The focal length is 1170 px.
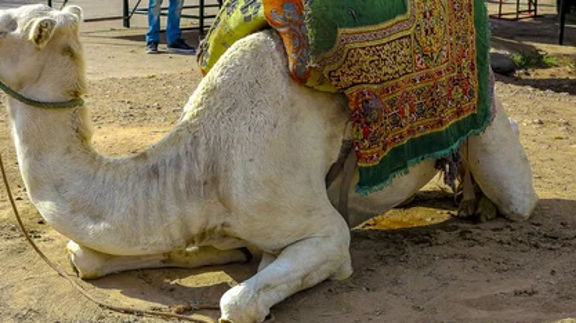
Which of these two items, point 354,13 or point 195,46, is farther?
point 195,46

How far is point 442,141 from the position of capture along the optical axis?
19.8 ft

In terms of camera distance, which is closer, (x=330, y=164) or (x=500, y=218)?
(x=330, y=164)

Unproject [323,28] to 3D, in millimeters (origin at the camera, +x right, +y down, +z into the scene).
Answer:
(166, -616, 5404)

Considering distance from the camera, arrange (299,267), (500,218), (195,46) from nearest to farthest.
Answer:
(299,267) → (500,218) → (195,46)

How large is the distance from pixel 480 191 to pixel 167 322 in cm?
237

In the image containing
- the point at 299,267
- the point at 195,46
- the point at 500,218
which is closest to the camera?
the point at 299,267

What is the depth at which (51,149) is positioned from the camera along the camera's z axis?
16.7ft

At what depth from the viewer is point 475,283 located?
5673 mm

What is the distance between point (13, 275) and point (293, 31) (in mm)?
1842

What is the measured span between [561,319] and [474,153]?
1.59 meters

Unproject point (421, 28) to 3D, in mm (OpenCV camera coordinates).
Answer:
(679, -676, 5923)

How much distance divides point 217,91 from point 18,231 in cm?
174

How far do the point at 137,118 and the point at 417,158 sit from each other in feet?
12.7

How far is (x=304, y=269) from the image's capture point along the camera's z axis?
17.2ft

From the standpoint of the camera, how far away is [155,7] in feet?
44.4

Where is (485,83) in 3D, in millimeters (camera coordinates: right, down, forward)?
(1093, -432, 6465)

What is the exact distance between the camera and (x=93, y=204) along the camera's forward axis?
202 inches

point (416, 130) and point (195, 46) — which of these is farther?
point (195, 46)

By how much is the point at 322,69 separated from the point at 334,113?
313 millimetres

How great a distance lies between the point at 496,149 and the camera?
6541 mm

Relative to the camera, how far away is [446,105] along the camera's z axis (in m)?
6.08

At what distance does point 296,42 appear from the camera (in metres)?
5.36
